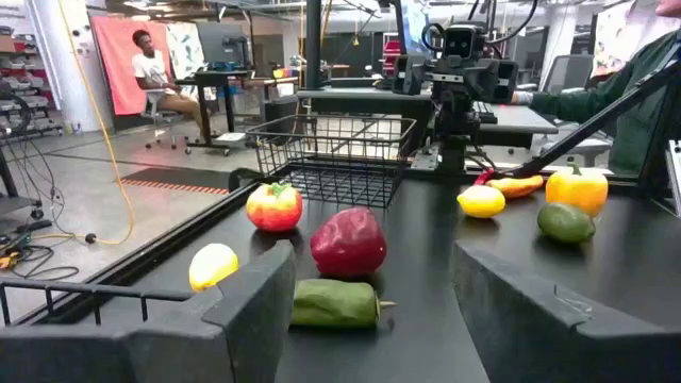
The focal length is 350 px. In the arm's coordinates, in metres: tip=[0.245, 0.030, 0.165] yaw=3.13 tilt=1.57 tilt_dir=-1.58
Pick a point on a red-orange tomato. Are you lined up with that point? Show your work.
Red-orange tomato: at (275, 200)
Going straight down, the gripper lands: below the image
Offset right in the image ≈ -0.107 m
Offset up in the image ≈ 0.356 m
Image right, in the arm's axes = (cos(yaw), sin(yaw)) = (cos(3.13), sin(3.13)) = (-1.000, 0.012)
Image up, in the arm's axes = (-sin(yaw), cos(yaw)) = (-0.012, -1.000)
Move = offset right × image right + offset up × image up = -0.107 × (-1.000, 0.012) + 0.356 × (-0.012, -1.000) = (0.103, -0.357) m
Target = tip + move = (0.245, 0.030) + (0.103, -0.357) = (0.348, -0.327) m
Length of the move = √(0.103² + (-0.357)²) = 0.372 m
Lined up (within 0.02 m)? 0.372 ≥ 0.02, so no
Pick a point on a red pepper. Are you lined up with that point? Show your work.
Red pepper: at (348, 246)
Going straight down, the gripper lands: below the image
Offset right in the image ≈ -0.005 m
Offset up in the image ≈ 0.233 m
Image right, in the arm's axes = (cos(yaw), sin(yaw)) = (cos(3.13), sin(3.13)) = (-1.000, 0.012)
Image up, in the arm's axes = (-sin(yaw), cos(yaw)) = (-0.012, -1.000)
Move = offset right × image right + offset up × image up = -0.005 × (-1.000, 0.012) + 0.233 × (-0.012, -1.000) = (0.002, -0.233) m
Target = tip + move = (0.245, 0.030) + (0.002, -0.233) = (0.247, -0.203) m
Length of the move = √(0.002² + (-0.233)²) = 0.233 m
Lined up (within 0.02 m)? 0.233 ≥ 0.02, so no
